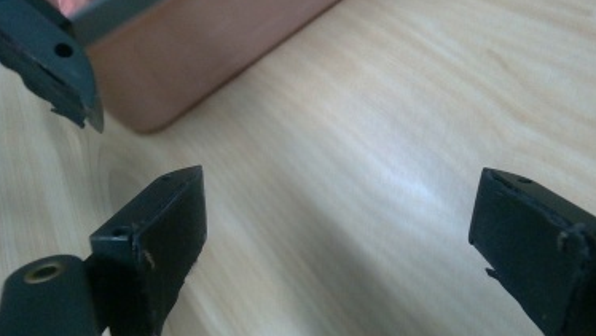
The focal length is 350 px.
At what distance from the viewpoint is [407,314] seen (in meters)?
0.143

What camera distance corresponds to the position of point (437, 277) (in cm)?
14.7

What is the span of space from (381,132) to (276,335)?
0.116m

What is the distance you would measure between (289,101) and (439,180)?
0.105 m

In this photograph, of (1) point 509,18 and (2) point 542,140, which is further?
(1) point 509,18

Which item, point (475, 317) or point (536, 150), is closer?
point (475, 317)

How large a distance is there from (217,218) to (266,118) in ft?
0.231

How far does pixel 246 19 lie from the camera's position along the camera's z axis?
22.2 centimetres

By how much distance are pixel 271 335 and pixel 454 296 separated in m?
0.080

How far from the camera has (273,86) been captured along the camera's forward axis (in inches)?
9.19

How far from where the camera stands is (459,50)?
210 millimetres

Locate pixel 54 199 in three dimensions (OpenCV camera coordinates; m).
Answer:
(-0.159, 0.021, 0.227)

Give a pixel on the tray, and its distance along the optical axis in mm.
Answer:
[206, 59], 222 mm

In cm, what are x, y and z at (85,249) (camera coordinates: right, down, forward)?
(-12.3, 4.7, 20.1)

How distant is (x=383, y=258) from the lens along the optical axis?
0.157m

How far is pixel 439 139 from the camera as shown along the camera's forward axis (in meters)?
0.182

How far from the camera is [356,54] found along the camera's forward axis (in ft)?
0.756
